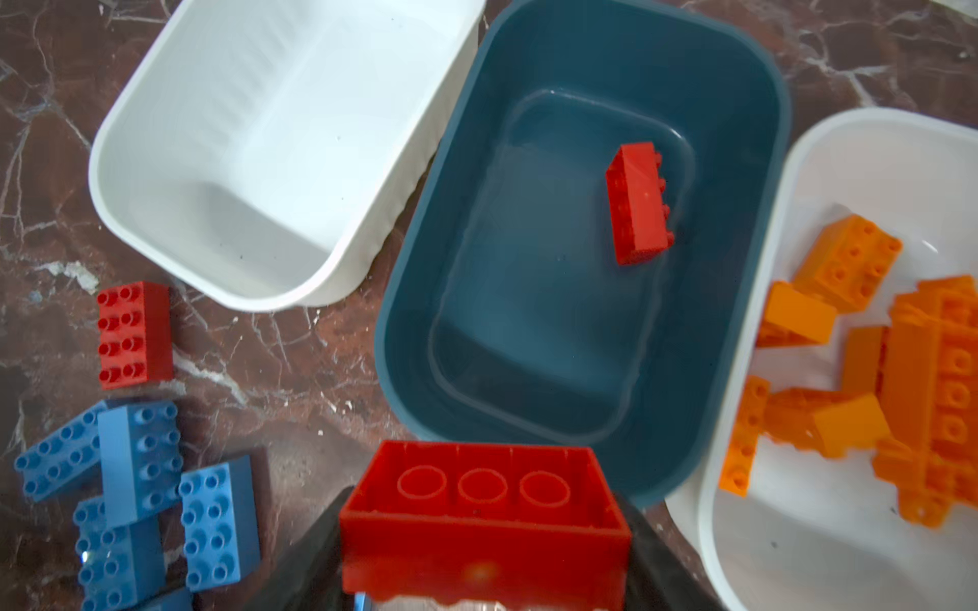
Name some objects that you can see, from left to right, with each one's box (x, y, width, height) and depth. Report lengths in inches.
- blue toy brick: [73, 496, 93, 115], 8.1 in
- white plastic bin: [89, 0, 395, 311], 10.2 in
- blue toy brick: [98, 401, 85, 126], 8.2 in
- blue toy brick: [179, 456, 81, 136], 8.2 in
- dark blue plastic bin: [375, 0, 415, 505], 9.1 in
- orange toy brick: [720, 376, 50, 120], 7.6 in
- orange toy brick: [756, 282, 81, 66], 6.9 in
- orange toy brick: [765, 388, 124, 71], 6.6 in
- orange toy brick: [793, 214, 109, 99], 8.1 in
- orange toy brick: [841, 326, 48, 70], 7.9 in

